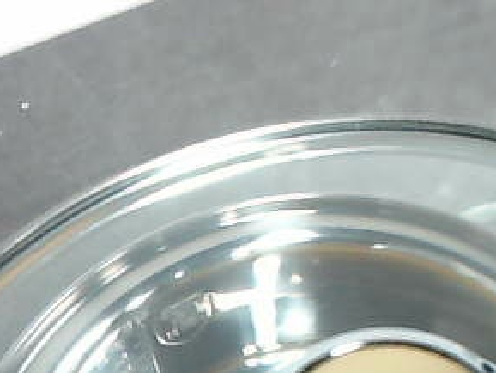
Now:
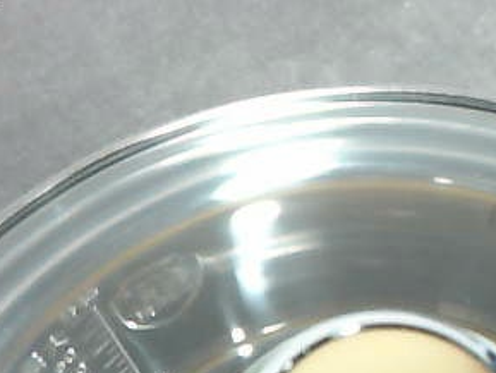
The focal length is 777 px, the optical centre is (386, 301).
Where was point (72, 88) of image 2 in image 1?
[92, 171]
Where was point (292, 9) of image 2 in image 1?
[269, 116]
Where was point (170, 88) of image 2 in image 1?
hidden
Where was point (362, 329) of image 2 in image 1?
moved
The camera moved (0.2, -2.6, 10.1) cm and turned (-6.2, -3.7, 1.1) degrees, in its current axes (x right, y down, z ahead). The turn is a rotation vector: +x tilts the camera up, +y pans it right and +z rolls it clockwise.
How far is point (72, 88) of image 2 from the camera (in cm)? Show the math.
Match in image 1: (92, 171)
Lens distortion: small
With the camera's turn undone = (92, 171) rotated by (6.2, 3.7, -1.1) degrees = (139, 92)
Disparity in x = 139 − 72 = 67 px
Pixels from centre = 139 − 386 = -247 px
Depth = (focal length × move right − pixels from centre × move ahead) ÷ disparity = (777 × 0.2 − (-247) × 10.1) ÷ 67 = (155.4 − (-2494.7)) ÷ 67 = 2650.1 ÷ 67 = 39.6 cm
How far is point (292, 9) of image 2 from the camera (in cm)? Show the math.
Match in image 1: (269, 116)
Lens distortion: small
With the camera's turn undone = (269, 116) rotated by (6.2, 3.7, -1.1) degrees = (313, 28)
Disparity in x = 313 − 292 = 21 px
Pixels from centre = 313 − 386 = -73 px
Depth = (focal length × move right − pixels from centre × move ahead) ÷ disparity = (777 × 0.2 − (-73) × 10.1) ÷ 21 = (155.4 − (-737.3)) ÷ 21 = 892.7 ÷ 21 = 42.5 cm
